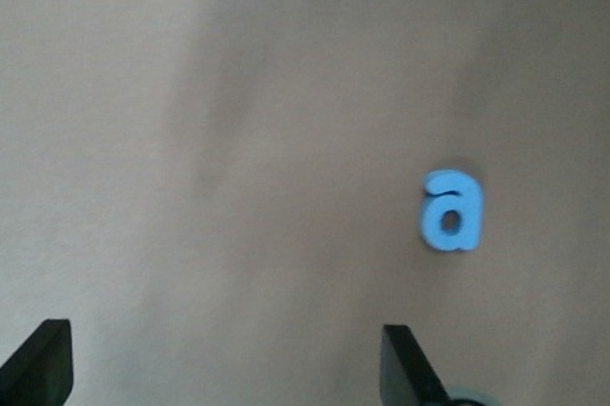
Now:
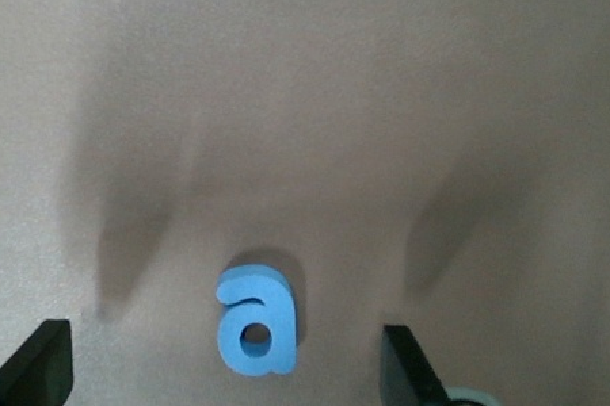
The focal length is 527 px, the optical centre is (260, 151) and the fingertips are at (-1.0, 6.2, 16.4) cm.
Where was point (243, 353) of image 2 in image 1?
[440, 234]
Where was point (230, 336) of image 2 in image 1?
[433, 220]
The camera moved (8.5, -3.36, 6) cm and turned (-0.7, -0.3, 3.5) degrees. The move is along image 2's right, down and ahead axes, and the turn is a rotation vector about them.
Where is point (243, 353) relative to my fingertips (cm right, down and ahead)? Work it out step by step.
In image 1: (440, 234)
Lens distortion: small
Corrected for the turn = (440, 234) rotated by (0.7, 0.3, -3.5) degrees = (447, 216)
Parallax in x = 447 - 243 = 204 px
Pixels from centre = 447 - 260 = 187 px
Depth = (focal length × move right - pixels from centre × move ahead) / parallax = (527 × 8.5 - 187 × 6) / 204 = (4479.5 - 1122) / 204 = 3357.5 / 204 = 16.5 cm
Right of the camera = (x - centre x) × depth / focal length = (243 - 260) × 16.5 / 527 = -0.5 cm
Down from the camera = (y - centre y) × depth / focal length = (353 - 151) × 16.5 / 527 = 6.3 cm
From the fingertips = (right, down, depth) - fingertips = (-0.5, 6.3, 16.5) - (-1.0, 6.2, 16.4) = (0.5, 0.1, 0.1) cm
Is that point where the fingertips would close? yes
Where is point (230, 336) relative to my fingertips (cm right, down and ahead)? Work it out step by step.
In image 1: (433, 220)
Lens distortion: small
Corrected for the turn = (433, 220) rotated by (0.7, 0.3, -3.5) degrees = (440, 203)
Parallax in x = 440 - 230 = 210 px
Pixels from centre = 440 - 260 = 180 px
Depth = (focal length × move right - pixels from centre × move ahead) / parallax = (527 × 8.5 - 180 × 6) / 210 = (4479.5 - 1080) / 210 = 3399.5 / 210 = 16.2 cm
Right of the camera = (x - centre x) × depth / focal length = (230 - 260) × 16.2 / 527 = -0.9 cm
Down from the camera = (y - centre y) × depth / focal length = (336 - 151) × 16.2 / 527 = 5.7 cm
From the fingertips = (right, down, depth) - fingertips = (-0.9, 5.7, 16.2) - (-1.0, 6.2, 16.4) = (0.1, -0.5, -0.2) cm
Is that point where the fingertips would close? yes
